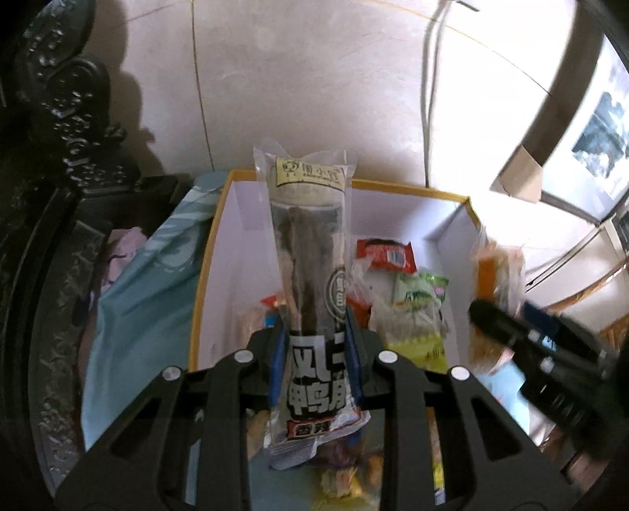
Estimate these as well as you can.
the yellow box at (201, 283) to the green-white packet at (417, 295) dist	26.6 centimeters
the yellow box at (201, 283) z-depth	18.4 centimeters
the red packet at (387, 254) range from camera	32.2 centimeters
nearer to lens (the spot at pixel (438, 187) / the spot at pixel (380, 192))	the spot at pixel (380, 192)
Euclidean the spot at pixel (245, 300)–the red packet at (387, 254)	19.9 centimeters
